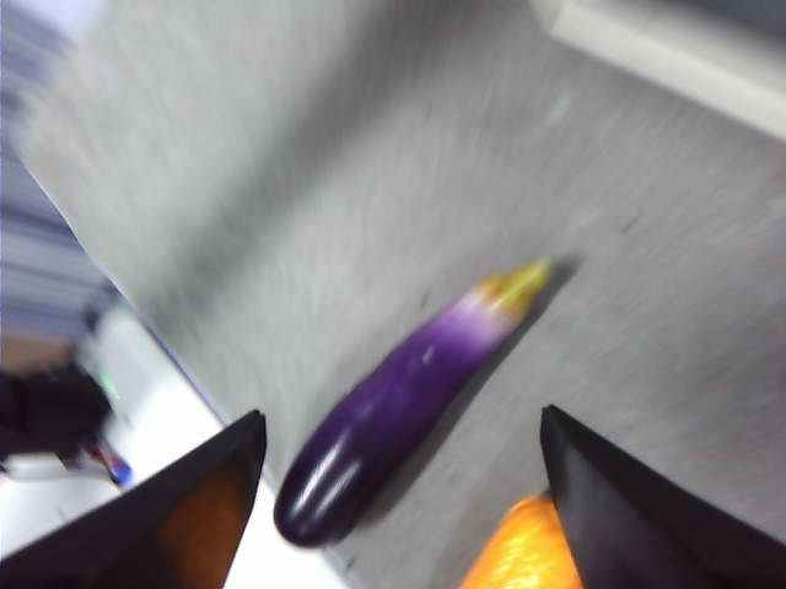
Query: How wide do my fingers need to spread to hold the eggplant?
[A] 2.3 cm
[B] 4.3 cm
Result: B
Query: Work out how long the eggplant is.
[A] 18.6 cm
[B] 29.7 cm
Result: A
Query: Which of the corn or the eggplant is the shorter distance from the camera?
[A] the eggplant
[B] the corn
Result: B
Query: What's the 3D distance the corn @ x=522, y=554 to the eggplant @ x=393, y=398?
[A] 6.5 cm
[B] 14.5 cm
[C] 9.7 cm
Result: C
